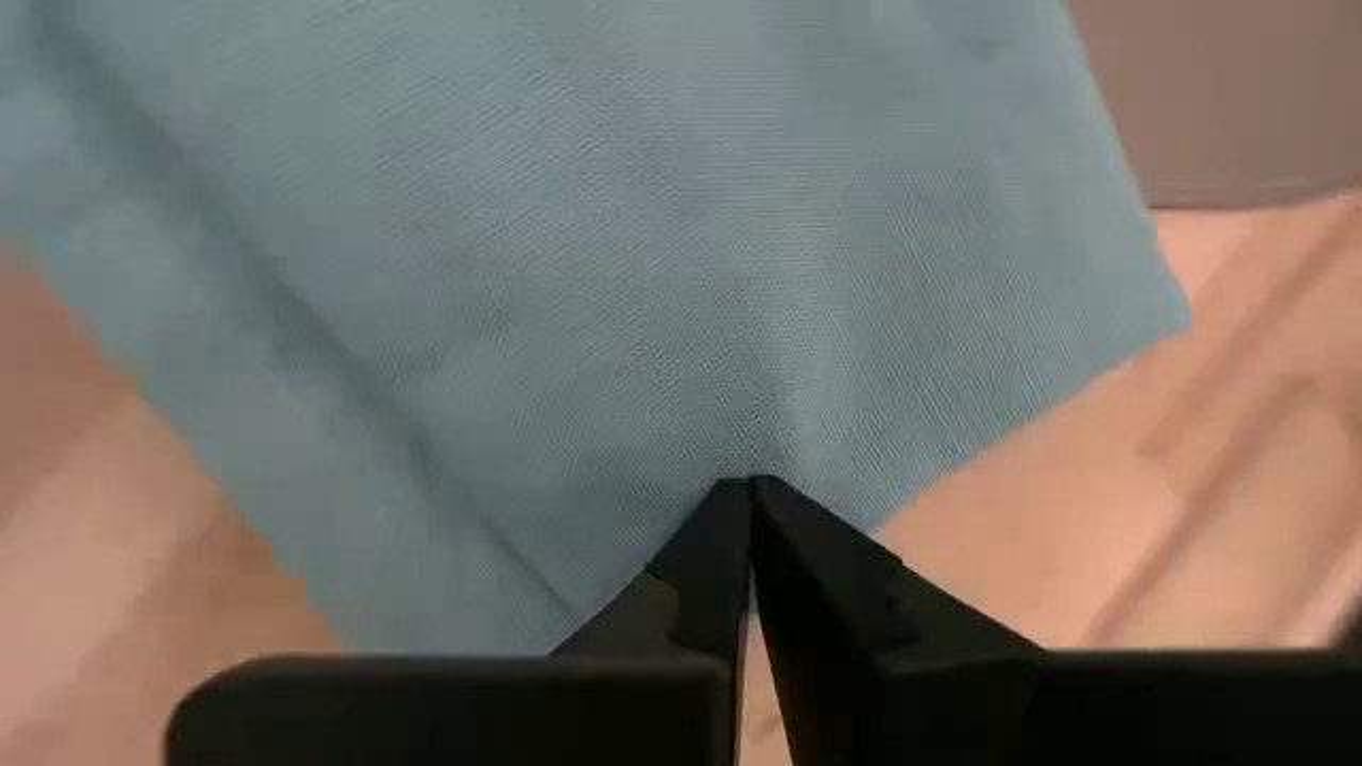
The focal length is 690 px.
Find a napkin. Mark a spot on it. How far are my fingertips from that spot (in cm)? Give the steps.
Where the fingertips would meet: pixel (750, 510), depth ≈ 11.0 cm
Napkin: pixel (637, 254), depth ≈ 10.0 cm
Forward = object depth - fingertip depth = 10.0 - 11.0 = -1.0 cm
Right of the fingertips ≈ -1.7 cm
Down from the fingertips ≈ -3.9 cm
Straight-line distance = √(forward² + right² + down²) = √((-1.0)² + (-1.7)² + (-3.9)²) = 4.4 cm
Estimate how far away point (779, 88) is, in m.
0.100
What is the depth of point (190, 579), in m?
0.088
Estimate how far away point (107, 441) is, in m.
0.084
